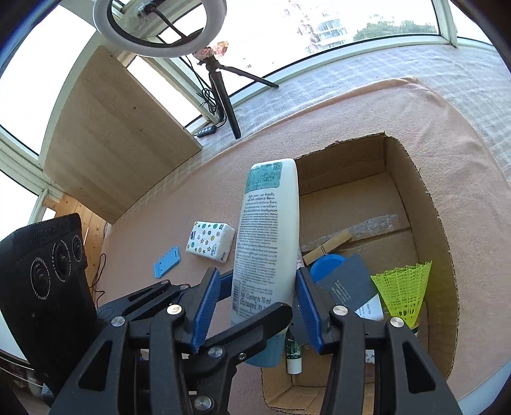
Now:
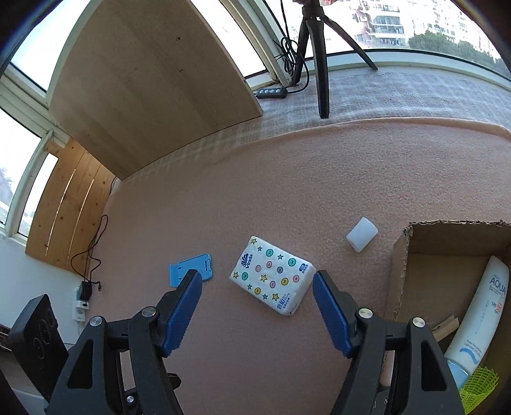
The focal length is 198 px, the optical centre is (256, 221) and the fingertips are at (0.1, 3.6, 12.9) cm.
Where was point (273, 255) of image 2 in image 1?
[205, 226]
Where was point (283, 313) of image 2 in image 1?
[215, 258]
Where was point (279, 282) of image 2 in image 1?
[209, 240]
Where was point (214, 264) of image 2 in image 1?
[180, 250]
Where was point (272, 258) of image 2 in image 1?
[205, 228]
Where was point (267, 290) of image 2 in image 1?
[204, 247]
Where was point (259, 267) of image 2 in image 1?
[199, 236]
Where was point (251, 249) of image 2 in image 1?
[194, 228]
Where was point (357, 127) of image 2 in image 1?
[257, 136]
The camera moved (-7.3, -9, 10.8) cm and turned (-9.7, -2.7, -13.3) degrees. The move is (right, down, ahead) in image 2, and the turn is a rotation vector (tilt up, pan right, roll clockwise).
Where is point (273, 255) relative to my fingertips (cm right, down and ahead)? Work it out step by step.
Same point in image 1: (205, 226)
Lens distortion: small
Without the rotation = (205, 226) rotated by (9.7, 2.7, 13.3) degrees = (218, 182)
Shift in y = 182 − 255 = -73 px
Pixels from centre = 182 − 221 = -39 px
Depth = (focal length × move down − pixels from centre × move ahead) / shift = (198 × (-9) − (-39) × 10.8) / (-73) = (-1782 − (-421.2)) / (-73) = -1360.8 / (-73) = 18.6 cm
Right of the camera = (x − centre x) × depth / focal length = (273 − 256) × 18.6 / 198 = 1.6 cm
Down from the camera = (y − centre y) × depth / focal length = (255 − 221) × 18.6 / 198 = 3.2 cm
From the fingertips = (right, down, depth) − fingertips = (1.6, 3.2, 18.6) − (0.1, 3.6, 12.9) = (1.5, -0.4, 5.7) cm
Between the fingers? no
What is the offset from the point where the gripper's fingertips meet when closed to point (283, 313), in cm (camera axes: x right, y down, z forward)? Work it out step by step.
Same point in image 1: (215, 258)
Lens distortion: too large to triangulate
Estimated depth ≈ 16.3 cm
Right of the camera ≈ 2.4 cm
Down from the camera ≈ 8.3 cm
From the fingertips = (right, down, depth) − fingertips = (2.4, 8.3, 16.3) − (0.1, 3.6, 12.9) = (2.3, 4.7, 3.4) cm
Between the fingers? no
